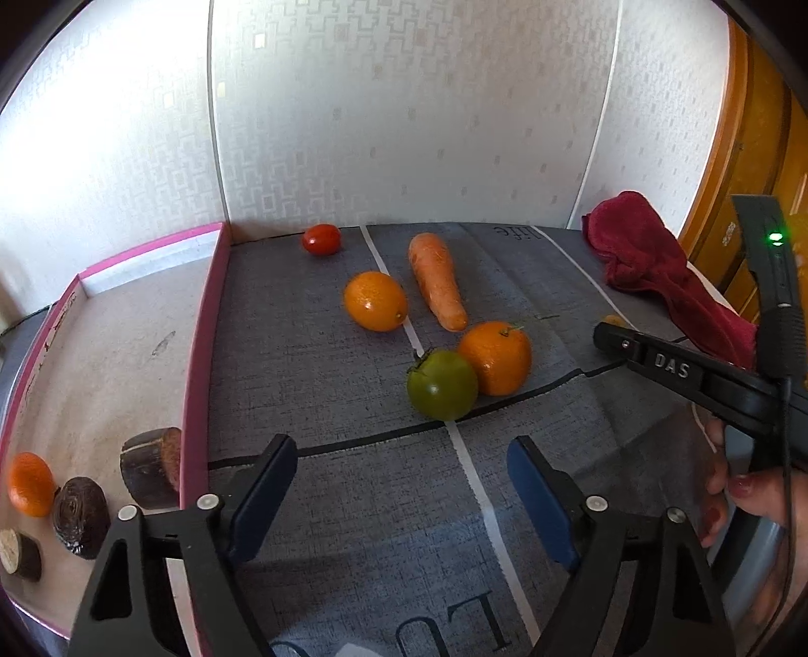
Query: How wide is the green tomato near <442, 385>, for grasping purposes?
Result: 3.3 centimetres
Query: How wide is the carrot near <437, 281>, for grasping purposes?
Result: 2.4 centimetres
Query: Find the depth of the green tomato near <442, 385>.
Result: 13.2 centimetres
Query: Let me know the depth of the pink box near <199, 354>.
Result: 13.7 centimetres
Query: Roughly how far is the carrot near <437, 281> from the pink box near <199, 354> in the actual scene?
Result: 14.6 centimetres
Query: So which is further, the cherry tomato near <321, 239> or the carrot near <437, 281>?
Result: The cherry tomato
